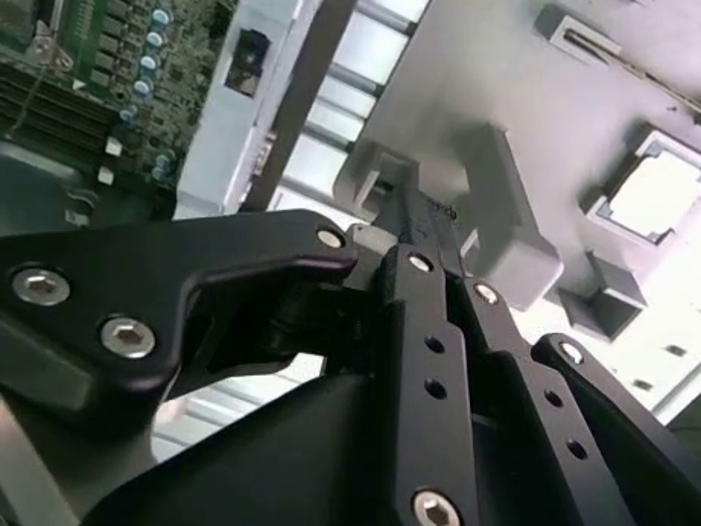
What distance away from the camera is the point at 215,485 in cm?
6.6

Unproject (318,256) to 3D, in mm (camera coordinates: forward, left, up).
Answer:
(110, 6, 1)

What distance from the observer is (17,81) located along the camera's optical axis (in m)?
0.344

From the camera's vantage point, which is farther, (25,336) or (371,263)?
(371,263)

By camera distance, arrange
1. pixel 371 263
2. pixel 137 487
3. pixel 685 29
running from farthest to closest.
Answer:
pixel 685 29 → pixel 371 263 → pixel 137 487

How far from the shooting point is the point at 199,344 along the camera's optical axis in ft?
0.332

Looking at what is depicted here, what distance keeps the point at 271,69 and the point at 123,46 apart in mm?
189

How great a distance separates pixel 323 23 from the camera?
317mm

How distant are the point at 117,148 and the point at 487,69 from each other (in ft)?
0.704

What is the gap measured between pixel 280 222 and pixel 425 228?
0.048 m

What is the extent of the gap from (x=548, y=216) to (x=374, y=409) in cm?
32.5

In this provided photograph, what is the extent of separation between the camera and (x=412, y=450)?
2.83 inches

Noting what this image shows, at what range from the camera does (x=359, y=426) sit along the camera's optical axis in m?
0.084

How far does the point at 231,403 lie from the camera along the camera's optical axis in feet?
1.602

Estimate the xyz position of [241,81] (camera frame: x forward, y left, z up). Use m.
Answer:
(0.185, 0.033, 0.056)

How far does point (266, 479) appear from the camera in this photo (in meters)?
0.069

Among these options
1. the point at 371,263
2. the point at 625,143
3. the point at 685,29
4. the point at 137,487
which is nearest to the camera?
the point at 137,487

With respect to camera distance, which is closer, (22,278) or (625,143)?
(22,278)

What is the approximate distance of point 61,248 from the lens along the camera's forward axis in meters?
0.082

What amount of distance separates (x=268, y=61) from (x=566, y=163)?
24.0 cm

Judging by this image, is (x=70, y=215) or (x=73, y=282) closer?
(x=73, y=282)

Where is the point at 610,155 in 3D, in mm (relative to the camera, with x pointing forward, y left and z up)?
(356, -158, 65)
